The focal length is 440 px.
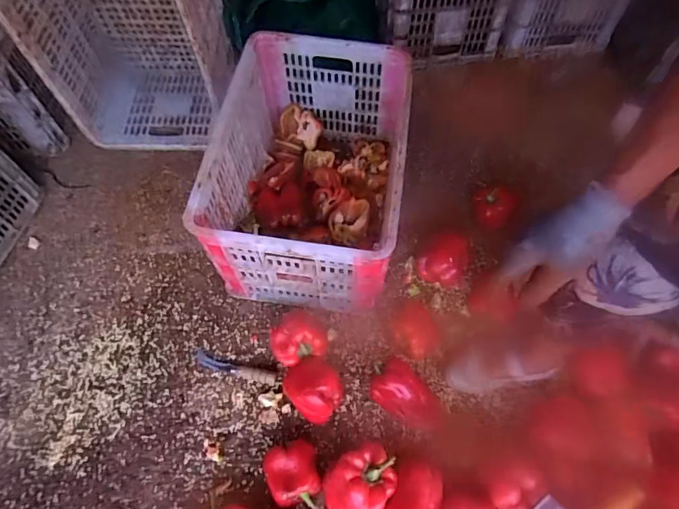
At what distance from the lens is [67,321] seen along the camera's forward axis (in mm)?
987

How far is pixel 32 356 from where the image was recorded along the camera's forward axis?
37.45 inches

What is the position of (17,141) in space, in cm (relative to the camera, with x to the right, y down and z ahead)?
(-80.1, -28.3, 114.1)

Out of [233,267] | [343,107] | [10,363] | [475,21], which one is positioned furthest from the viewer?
[475,21]

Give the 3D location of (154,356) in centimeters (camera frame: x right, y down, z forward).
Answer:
(-38.8, 21.5, 95.0)

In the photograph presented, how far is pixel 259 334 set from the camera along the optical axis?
970mm

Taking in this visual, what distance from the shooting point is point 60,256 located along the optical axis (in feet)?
3.48

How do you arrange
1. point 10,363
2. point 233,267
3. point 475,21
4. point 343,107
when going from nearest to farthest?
point 233,267
point 10,363
point 343,107
point 475,21

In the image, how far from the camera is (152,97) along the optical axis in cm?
129.1

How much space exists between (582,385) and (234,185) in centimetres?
83.4

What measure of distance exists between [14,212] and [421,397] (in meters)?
1.01

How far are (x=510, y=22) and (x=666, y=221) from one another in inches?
41.18

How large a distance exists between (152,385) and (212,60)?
2.345ft

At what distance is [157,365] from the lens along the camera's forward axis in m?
0.94

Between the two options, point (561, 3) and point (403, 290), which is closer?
point (403, 290)

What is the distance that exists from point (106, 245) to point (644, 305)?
1.08 meters

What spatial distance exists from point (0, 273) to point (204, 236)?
63.0cm

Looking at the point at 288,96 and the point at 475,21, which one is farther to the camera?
the point at 475,21

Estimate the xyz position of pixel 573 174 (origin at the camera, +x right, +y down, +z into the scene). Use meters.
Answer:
(0.674, -0.230, 1.229)

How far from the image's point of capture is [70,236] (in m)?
1.09

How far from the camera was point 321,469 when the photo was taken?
0.84m

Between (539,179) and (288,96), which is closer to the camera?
(288,96)

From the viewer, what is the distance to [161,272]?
1038 millimetres
